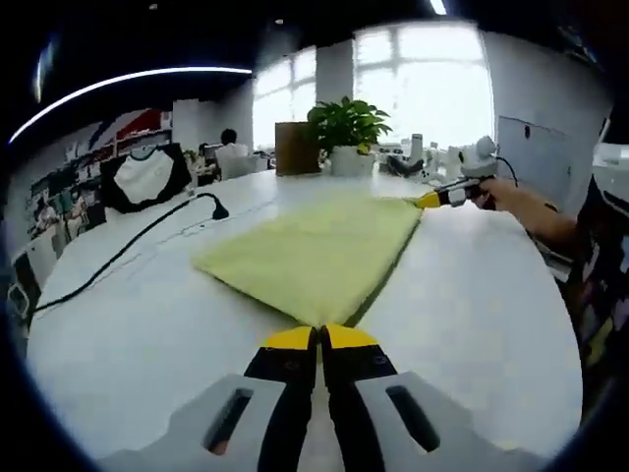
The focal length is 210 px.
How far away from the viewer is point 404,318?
150mm

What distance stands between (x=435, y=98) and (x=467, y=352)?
2.536 metres

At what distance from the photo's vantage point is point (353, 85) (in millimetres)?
2186

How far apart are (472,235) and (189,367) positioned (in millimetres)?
403

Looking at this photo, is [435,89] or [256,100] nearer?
[435,89]

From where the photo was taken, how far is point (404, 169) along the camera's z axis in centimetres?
83.8

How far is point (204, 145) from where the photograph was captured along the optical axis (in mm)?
2990

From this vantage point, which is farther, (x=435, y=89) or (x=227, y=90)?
(x=227, y=90)

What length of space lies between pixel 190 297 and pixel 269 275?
92 mm

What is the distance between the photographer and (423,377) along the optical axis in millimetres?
97

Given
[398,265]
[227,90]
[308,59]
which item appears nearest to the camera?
[398,265]

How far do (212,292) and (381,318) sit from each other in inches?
6.52

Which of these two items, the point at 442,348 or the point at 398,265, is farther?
the point at 398,265

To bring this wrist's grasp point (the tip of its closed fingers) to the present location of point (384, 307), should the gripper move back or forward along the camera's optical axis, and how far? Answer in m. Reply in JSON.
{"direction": "forward", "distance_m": 0.039}

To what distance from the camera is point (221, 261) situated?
0.740 feet

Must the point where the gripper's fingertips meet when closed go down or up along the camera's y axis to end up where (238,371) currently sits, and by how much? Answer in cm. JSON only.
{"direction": "down", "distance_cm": 4.3}

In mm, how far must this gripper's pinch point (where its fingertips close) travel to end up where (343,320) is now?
25

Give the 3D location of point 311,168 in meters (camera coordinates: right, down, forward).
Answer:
(-0.050, -0.311, 0.956)

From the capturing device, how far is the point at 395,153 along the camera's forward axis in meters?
0.944

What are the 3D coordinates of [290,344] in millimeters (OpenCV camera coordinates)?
(-15, 53, 87)

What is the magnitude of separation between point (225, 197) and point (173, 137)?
4.636 metres

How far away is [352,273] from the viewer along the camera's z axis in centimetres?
19.5

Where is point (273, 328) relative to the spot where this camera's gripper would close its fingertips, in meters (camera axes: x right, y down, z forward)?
(-0.035, 0.025, 0.023)

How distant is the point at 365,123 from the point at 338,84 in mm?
2219

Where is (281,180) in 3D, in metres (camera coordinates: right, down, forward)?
(-0.159, -0.211, 0.794)

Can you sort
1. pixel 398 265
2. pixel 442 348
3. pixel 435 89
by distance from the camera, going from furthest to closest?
pixel 435 89 → pixel 398 265 → pixel 442 348

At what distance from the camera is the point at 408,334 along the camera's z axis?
133 mm
